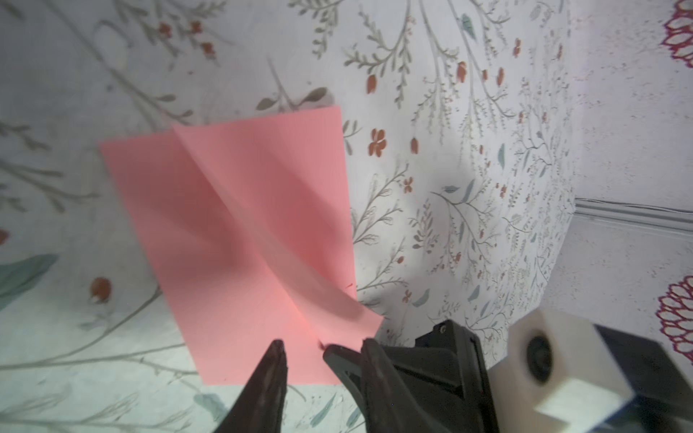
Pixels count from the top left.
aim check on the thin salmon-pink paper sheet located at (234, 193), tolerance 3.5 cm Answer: nope
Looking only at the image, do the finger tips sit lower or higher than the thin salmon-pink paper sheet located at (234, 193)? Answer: lower
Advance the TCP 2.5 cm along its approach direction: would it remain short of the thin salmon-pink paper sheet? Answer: yep
